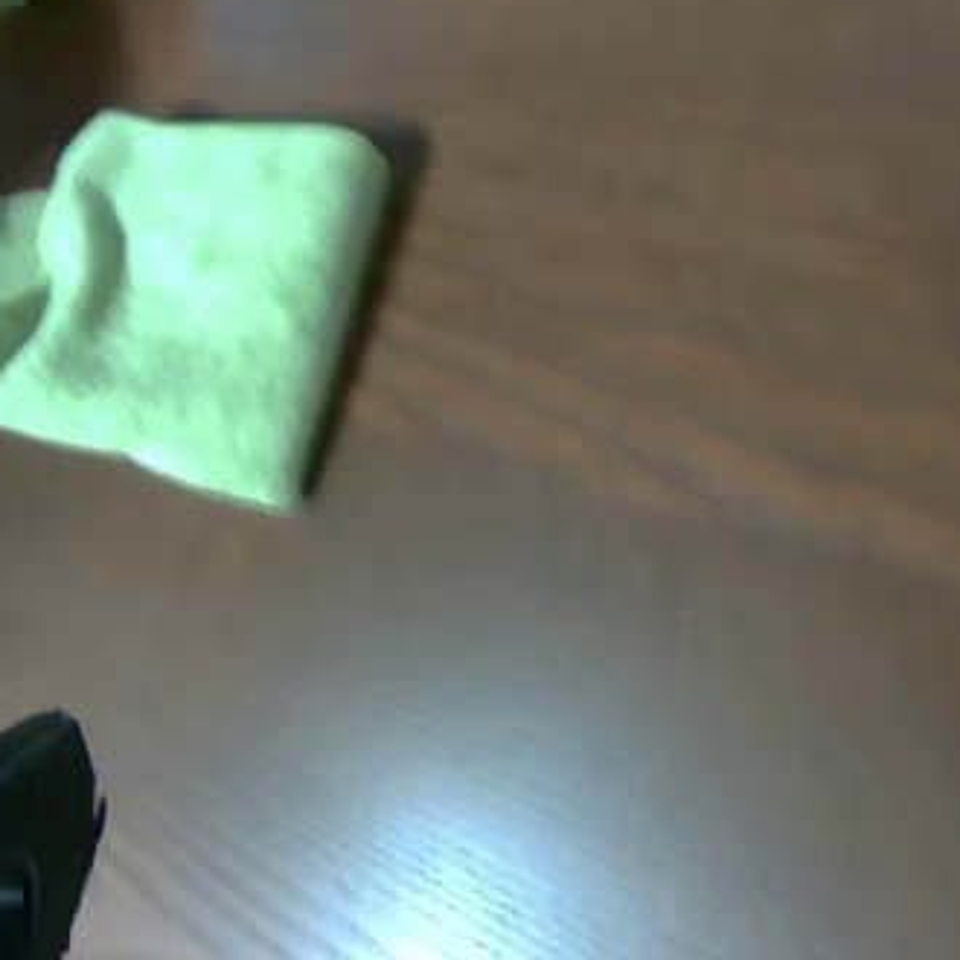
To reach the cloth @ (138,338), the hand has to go left.
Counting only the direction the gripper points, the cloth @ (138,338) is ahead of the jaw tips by 24.0 cm.
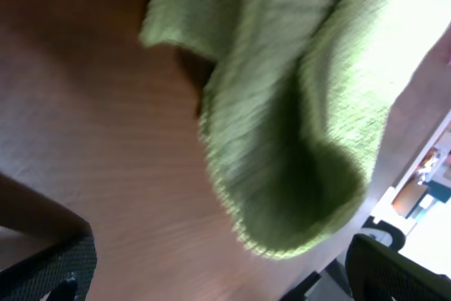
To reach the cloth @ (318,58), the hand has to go right.
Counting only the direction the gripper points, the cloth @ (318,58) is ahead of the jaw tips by 1.4 cm.
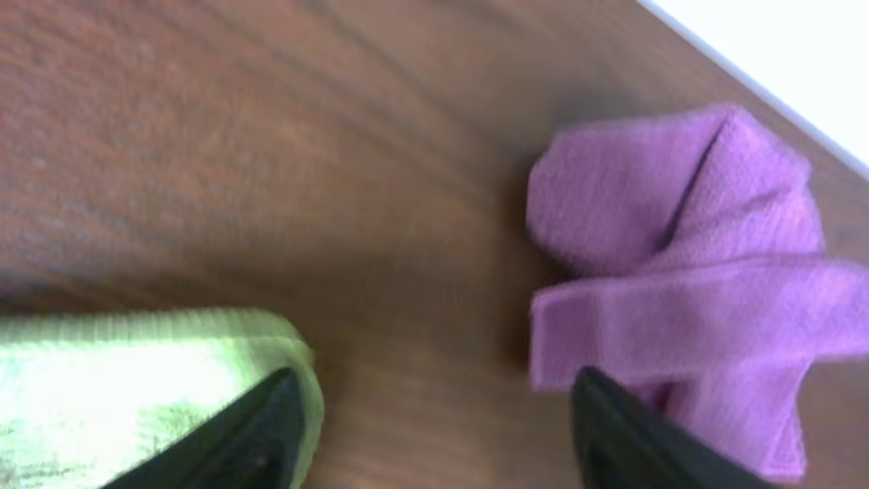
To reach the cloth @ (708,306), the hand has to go right.
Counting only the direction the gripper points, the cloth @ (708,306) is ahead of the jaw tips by 7.3 cm.
